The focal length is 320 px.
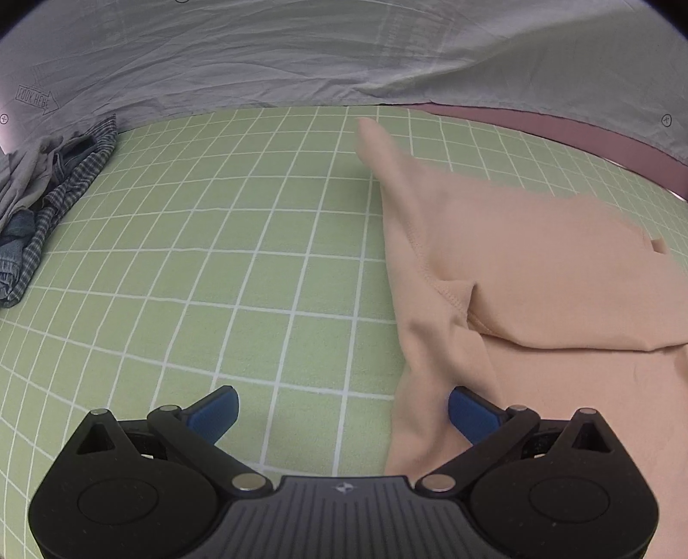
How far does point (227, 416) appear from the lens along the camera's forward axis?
121 mm

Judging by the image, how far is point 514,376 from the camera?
16.5 cm

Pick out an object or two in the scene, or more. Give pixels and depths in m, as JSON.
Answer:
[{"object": "green grid mat", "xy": [215, 258], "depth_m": 0.223}]

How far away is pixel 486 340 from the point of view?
0.583ft

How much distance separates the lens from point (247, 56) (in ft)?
1.05

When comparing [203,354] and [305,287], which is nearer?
[203,354]

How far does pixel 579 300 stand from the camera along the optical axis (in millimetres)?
184

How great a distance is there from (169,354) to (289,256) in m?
0.11

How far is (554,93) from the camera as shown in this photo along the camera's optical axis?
0.29 metres

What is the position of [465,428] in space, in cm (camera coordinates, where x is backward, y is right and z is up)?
(-11.4, 4.9, -4.5)

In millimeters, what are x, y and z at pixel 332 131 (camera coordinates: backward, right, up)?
(-317, -11, 202)

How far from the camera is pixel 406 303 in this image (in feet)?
0.50

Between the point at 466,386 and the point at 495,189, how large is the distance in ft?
0.70

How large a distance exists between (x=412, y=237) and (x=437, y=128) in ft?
0.78

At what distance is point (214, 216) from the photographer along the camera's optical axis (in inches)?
9.75

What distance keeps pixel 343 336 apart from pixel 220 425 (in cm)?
9.3

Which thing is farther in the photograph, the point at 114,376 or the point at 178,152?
the point at 178,152

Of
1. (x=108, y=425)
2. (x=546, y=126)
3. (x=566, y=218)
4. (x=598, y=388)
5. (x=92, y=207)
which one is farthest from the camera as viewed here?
(x=546, y=126)
